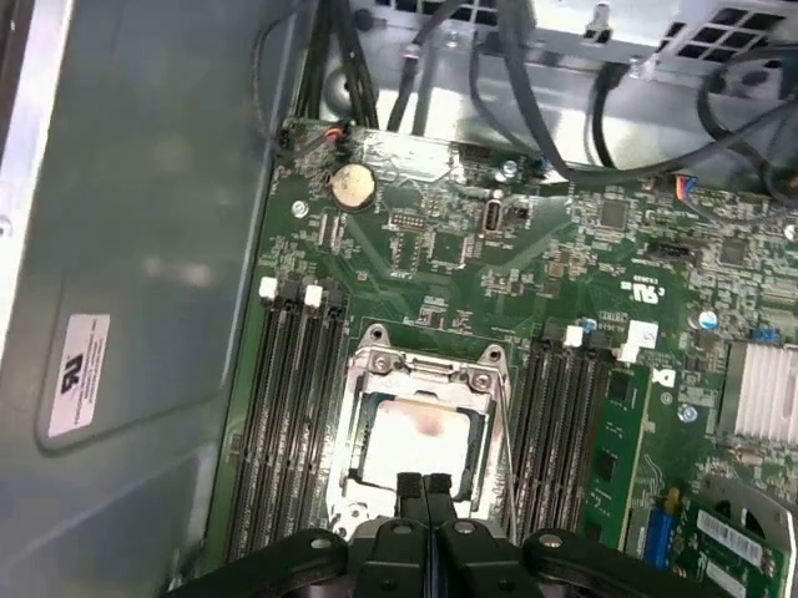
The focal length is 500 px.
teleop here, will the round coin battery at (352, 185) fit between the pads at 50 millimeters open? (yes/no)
yes

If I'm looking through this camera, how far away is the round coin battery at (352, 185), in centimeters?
Roughly 22.9 centimeters.

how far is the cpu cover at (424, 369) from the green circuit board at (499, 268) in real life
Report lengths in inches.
~2.3 inches

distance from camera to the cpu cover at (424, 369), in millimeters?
Roughly 225 millimeters from the viewpoint.

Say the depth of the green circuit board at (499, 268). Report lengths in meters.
Maybe 0.232 meters.

